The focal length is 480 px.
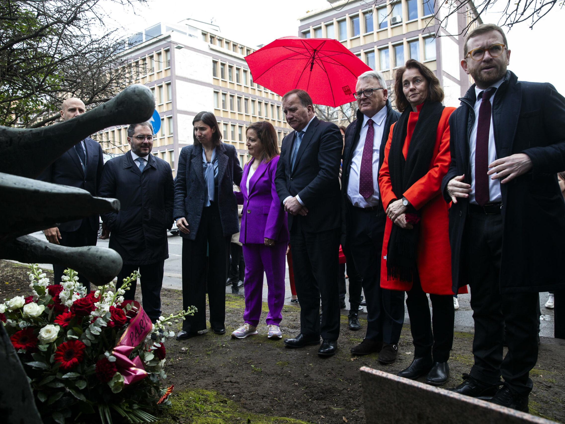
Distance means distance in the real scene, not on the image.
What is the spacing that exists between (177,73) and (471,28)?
33.0 metres

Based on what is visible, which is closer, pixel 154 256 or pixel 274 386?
pixel 274 386

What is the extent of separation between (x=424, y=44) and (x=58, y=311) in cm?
4326

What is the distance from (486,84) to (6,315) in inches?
117

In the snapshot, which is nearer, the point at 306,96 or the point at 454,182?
the point at 454,182

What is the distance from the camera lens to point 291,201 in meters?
3.97

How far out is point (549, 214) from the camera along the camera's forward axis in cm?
254

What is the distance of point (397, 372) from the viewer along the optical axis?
10.8ft

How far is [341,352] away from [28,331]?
2.37 m

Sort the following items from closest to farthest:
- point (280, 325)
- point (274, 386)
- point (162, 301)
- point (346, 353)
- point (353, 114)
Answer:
point (274, 386) → point (346, 353) → point (280, 325) → point (162, 301) → point (353, 114)

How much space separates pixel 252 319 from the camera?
4513 millimetres

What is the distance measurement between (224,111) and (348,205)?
51.5 metres

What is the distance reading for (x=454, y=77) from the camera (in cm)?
4261

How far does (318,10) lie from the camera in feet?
149

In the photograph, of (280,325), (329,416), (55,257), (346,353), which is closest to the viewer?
(55,257)

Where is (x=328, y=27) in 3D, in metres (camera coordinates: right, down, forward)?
(4.45, -17.77, 46.04)

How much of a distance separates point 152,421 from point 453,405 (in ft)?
5.99

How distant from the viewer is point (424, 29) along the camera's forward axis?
130 inches

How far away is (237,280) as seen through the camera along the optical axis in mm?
7947

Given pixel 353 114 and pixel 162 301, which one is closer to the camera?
pixel 162 301

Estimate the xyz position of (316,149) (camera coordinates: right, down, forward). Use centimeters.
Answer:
(30, -54, 414)

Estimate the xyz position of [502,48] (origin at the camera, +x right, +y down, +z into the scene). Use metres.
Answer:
(1.29, -0.96, 2.81)

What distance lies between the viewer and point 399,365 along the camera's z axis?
352 cm
